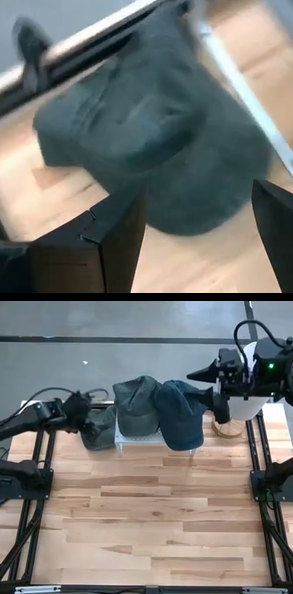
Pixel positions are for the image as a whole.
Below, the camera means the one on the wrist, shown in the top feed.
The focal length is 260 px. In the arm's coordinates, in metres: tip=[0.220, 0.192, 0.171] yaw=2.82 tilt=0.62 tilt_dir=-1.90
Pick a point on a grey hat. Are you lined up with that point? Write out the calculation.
Grey hat: at (157, 155)
Going straight down, the gripper lands at: (186, 210)
Error right in the picture ≈ -0.028 m
Error up in the picture ≈ 0.051 m
Picture right, in the arm's axes = (cos(yaw), sin(yaw)) = (cos(2.82), sin(2.82)) = (-0.949, 0.316)
Picture up, in the arm's axes = (-sin(yaw), cos(yaw)) = (-0.316, -0.949)
Move = error right × picture right + error up × picture up = -0.028 × (-0.949, 0.316) + 0.051 × (-0.316, -0.949) = (0.010, -0.057) m
New position = tip + move = (0.220, 0.192) + (0.010, -0.057) = (0.230, 0.135) m
Distance to move = √(0.010² + (-0.057)²) = 0.058 m
Lined up (within 0.02 m)? 0.058 ≥ 0.02, so no
